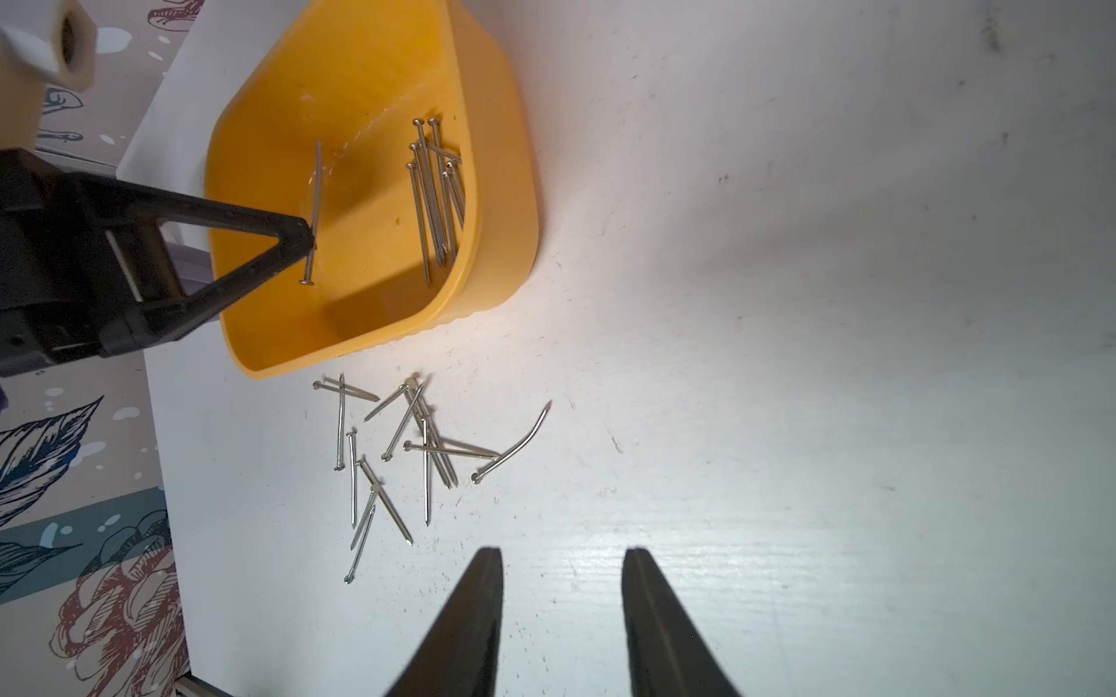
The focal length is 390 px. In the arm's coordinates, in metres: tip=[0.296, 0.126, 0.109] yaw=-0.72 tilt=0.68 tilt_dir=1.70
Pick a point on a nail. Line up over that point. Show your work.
Nail: at (412, 148)
Where the gripper would land: (673, 455)
Offset right in the image ≈ -0.165 m
Offset up in the image ≈ 0.160 m
Image right, in the arm's axes = (cos(yaw), sin(yaw)) = (cos(-0.72), sin(-0.72)) = (0.752, -0.659)
Image up, in the arm's axes = (-sin(yaw), cos(yaw)) = (0.659, 0.752)
Move = offset right × image right + offset up × image up = -0.165 × (0.752, -0.659) + 0.160 × (0.659, 0.752) = (-0.019, 0.229) m
Target = tip + move = (0.296, 0.126) + (-0.019, 0.229) = (0.277, 0.355) m
Length of the move = √((-0.019)² + 0.229²) = 0.230 m
Lined up before the move (within 0.02 m)? 0.230 ≥ 0.02, so no
